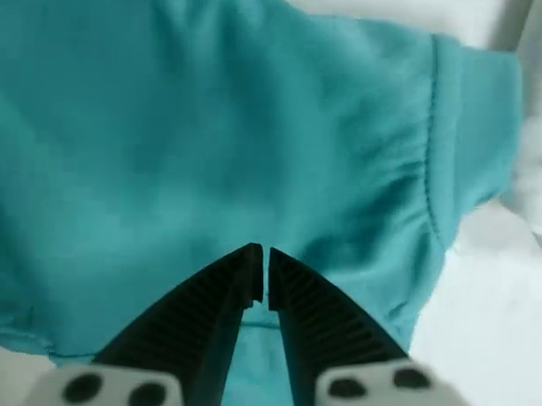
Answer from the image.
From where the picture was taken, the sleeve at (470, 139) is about 13.2 centimetres away.
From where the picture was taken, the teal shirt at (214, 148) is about 14.0 centimetres away.
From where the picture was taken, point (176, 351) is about 8.6 centimetres away.
